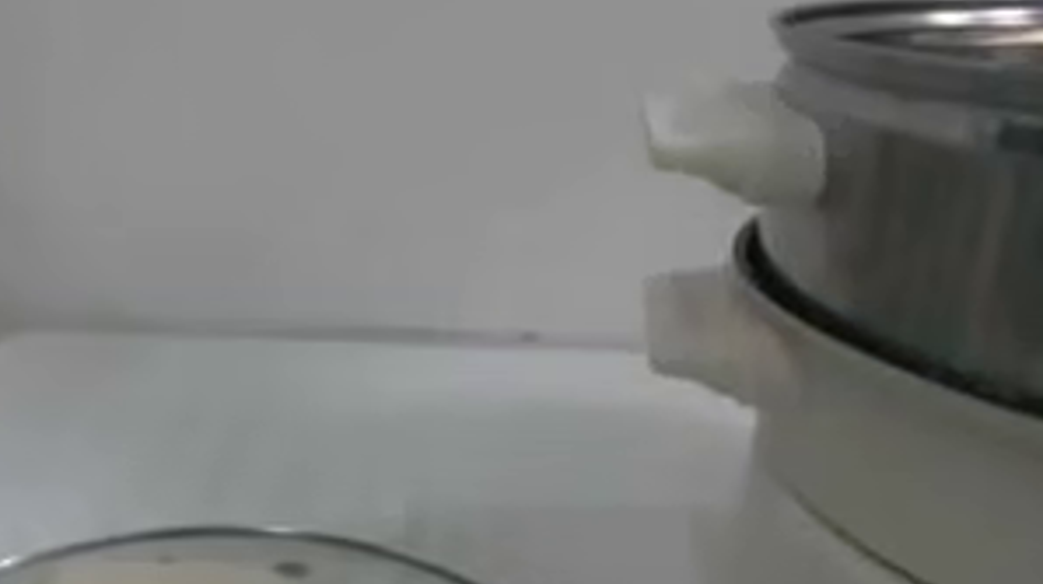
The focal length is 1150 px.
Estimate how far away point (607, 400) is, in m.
0.63
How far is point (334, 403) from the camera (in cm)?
62.4
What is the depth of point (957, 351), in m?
0.26
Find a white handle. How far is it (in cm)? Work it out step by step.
Location: (722, 131)
Opposite edges: (649, 143), (820, 143)
Size in pixels = 820 - 649 = 171 px
Real size ≈ 4.4 cm
Distance = focal length × real size / size in pixels = 1150 × 4.4 / 171 = 29.6 cm
